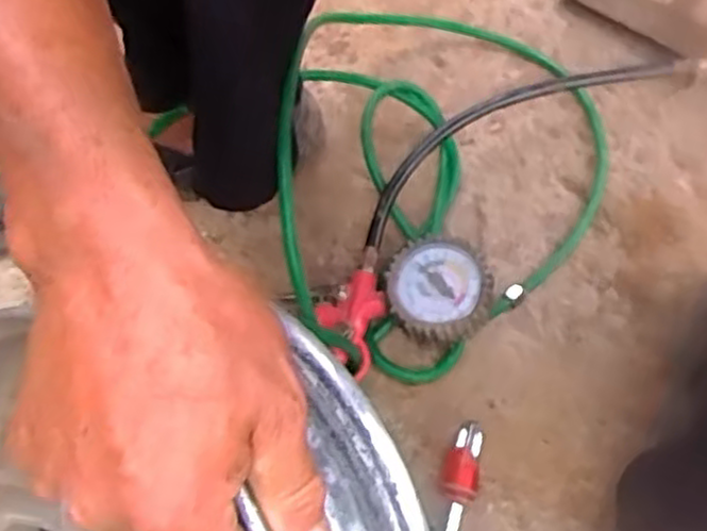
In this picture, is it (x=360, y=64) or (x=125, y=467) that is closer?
(x=125, y=467)

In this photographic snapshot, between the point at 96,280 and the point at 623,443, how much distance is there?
39.4 centimetres

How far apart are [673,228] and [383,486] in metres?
0.360

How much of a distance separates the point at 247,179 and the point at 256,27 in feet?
0.279

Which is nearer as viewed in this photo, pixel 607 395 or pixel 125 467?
pixel 125 467

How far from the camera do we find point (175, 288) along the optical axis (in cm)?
24.9

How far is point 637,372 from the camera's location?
53.4cm

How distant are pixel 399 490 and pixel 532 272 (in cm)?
28.5

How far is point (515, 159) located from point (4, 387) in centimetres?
40.4

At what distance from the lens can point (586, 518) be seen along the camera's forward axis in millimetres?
504

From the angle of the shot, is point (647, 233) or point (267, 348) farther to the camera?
point (647, 233)

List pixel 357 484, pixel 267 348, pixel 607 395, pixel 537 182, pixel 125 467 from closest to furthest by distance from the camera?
1. pixel 125 467
2. pixel 267 348
3. pixel 357 484
4. pixel 607 395
5. pixel 537 182

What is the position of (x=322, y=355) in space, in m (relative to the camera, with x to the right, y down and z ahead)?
(-0.012, 0.038, 0.334)

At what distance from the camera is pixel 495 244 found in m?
0.587

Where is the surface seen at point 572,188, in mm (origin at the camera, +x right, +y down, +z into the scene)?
(176, -61, 608)

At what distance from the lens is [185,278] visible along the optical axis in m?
0.251

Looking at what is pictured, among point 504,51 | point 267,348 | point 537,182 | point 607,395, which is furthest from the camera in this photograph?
point 504,51

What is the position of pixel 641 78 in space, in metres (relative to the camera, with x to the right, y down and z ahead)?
(0.241, -0.155, 0.628)

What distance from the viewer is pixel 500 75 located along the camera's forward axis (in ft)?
2.184

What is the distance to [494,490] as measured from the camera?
51.5 cm

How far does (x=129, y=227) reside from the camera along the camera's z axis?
24.8 cm

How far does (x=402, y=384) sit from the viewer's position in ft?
1.790

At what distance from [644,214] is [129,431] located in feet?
1.501
